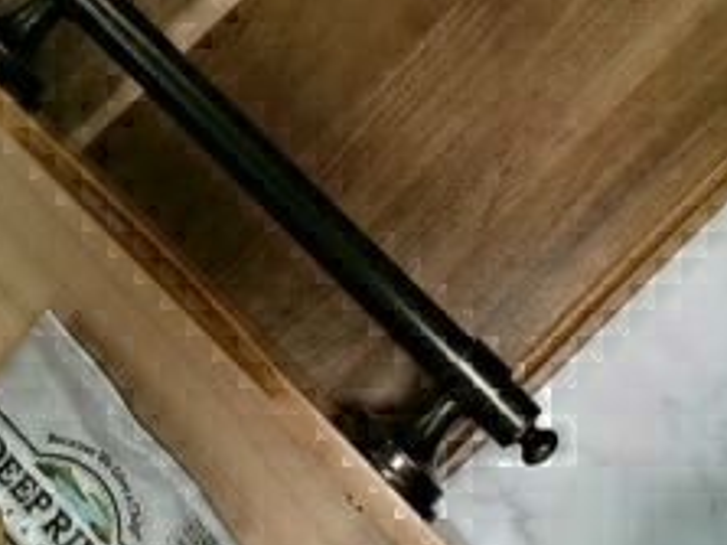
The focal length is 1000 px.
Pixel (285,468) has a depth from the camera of 43 cm.
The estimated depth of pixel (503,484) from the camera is 46 cm.
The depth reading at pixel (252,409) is 43 cm.
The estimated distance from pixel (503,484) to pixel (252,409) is 12 cm.
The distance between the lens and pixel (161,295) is 36 cm.
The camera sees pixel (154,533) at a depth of 41 cm.
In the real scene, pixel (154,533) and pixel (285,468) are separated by 6 cm, point to point.
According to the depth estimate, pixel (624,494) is 46 cm from the camera.
